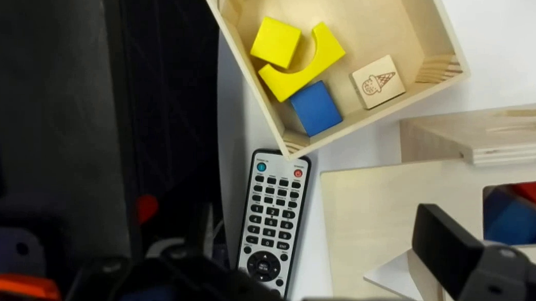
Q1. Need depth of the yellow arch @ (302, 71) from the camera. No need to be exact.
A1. 29 centimetres.

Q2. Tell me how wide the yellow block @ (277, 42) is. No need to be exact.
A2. 3 centimetres.

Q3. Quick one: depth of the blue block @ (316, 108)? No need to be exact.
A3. 30 centimetres.

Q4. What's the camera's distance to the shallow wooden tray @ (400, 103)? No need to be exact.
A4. 26 centimetres.

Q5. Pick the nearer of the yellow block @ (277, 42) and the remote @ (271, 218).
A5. The yellow block.

